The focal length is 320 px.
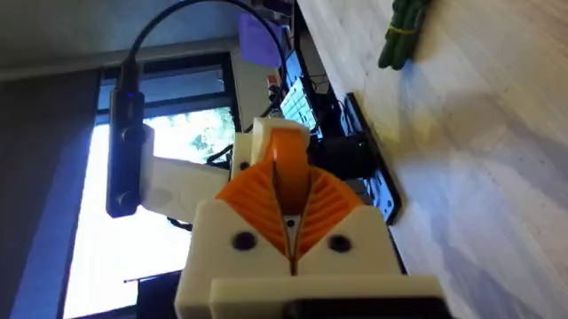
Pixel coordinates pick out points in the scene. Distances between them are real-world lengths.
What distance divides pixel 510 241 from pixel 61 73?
15.804 feet

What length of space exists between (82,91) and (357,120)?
4238 mm

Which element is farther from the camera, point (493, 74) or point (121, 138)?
point (121, 138)

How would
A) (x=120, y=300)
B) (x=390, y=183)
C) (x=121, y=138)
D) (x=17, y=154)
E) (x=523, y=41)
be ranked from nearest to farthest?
(x=523, y=41) < (x=121, y=138) < (x=390, y=183) < (x=120, y=300) < (x=17, y=154)

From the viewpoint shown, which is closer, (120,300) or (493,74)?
(493,74)

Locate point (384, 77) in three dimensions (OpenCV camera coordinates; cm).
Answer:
(11.2, -9.0, 37.8)

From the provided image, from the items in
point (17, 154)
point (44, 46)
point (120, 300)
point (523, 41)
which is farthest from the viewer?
point (44, 46)

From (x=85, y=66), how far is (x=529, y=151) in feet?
15.344

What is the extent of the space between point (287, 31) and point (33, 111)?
3430 mm

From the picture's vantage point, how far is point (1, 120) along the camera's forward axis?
345.3cm

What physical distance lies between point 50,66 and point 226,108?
2.148 meters

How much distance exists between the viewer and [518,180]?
207 millimetres

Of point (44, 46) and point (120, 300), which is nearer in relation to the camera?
point (120, 300)

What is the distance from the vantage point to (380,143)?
16.77 inches

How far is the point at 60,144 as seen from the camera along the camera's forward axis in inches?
132.15

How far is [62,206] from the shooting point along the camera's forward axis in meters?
2.959

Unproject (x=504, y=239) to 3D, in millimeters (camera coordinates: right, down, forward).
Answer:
(153, 60, 229)

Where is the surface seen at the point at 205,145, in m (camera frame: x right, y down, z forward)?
(-0.972, -0.104, 3.827)

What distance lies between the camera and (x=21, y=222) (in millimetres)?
2841

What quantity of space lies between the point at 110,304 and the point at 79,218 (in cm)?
84.9

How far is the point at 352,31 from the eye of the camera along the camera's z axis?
18.11 inches

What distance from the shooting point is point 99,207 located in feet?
9.775

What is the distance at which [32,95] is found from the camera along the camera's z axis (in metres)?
3.695
